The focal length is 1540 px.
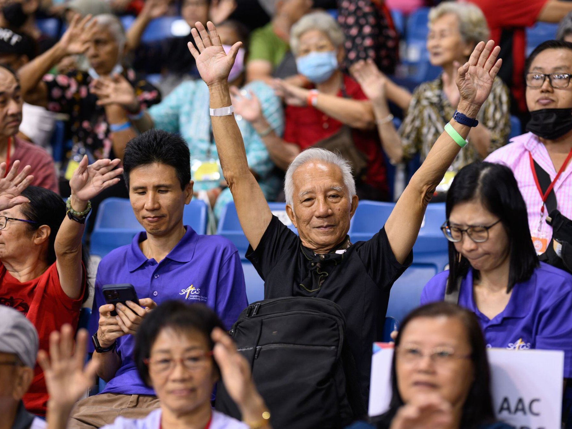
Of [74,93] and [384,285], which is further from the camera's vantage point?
[74,93]

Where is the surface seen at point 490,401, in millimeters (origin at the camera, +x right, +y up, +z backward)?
(588, -537, -4413)

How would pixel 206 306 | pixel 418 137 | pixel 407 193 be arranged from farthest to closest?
pixel 418 137 > pixel 407 193 > pixel 206 306

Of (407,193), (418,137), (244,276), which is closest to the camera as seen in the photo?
(407,193)

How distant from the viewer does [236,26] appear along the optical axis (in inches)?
461

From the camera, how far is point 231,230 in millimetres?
8813

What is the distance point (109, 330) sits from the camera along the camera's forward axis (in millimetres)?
5747

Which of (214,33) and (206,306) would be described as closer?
(206,306)

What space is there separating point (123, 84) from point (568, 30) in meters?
2.86

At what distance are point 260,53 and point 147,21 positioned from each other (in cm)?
138

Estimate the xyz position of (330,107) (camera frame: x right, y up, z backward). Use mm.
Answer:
(286, 680, -9804)

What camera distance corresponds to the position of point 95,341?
5.99 meters

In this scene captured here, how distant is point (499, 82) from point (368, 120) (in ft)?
3.25

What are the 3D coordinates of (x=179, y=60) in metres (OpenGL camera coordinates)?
(-0.89, 1.29, -12.84)

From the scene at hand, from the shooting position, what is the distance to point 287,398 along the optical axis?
200 inches

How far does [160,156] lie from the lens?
625 centimetres

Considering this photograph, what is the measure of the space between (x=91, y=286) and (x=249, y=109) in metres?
3.29

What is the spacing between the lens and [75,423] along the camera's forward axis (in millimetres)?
5685

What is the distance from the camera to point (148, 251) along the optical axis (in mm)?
6446

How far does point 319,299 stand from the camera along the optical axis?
556 cm

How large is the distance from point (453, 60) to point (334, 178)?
137 inches

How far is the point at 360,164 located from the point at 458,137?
164 inches

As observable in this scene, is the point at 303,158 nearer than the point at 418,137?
Yes
